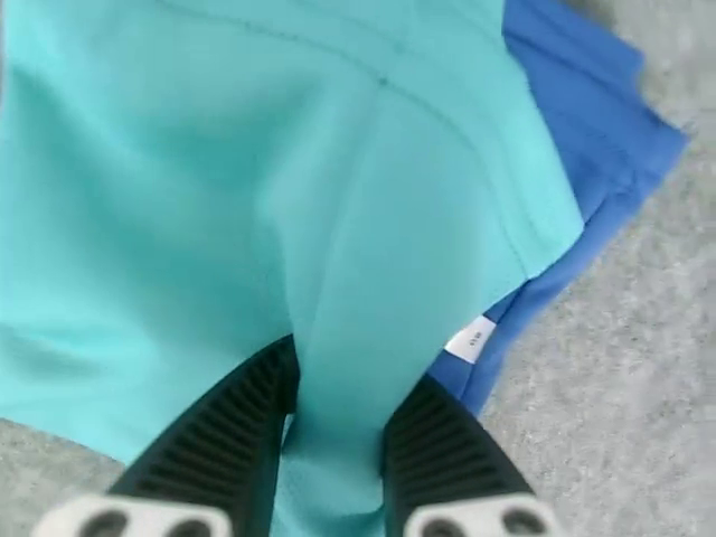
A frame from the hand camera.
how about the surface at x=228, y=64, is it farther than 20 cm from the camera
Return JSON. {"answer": false}
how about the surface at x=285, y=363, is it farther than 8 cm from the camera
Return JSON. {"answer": true}
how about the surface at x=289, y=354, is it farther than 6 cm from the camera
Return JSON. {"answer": true}
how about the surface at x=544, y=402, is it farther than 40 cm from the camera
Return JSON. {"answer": false}
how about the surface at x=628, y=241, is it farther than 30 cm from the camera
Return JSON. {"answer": false}
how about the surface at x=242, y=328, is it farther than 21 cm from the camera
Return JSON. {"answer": false}
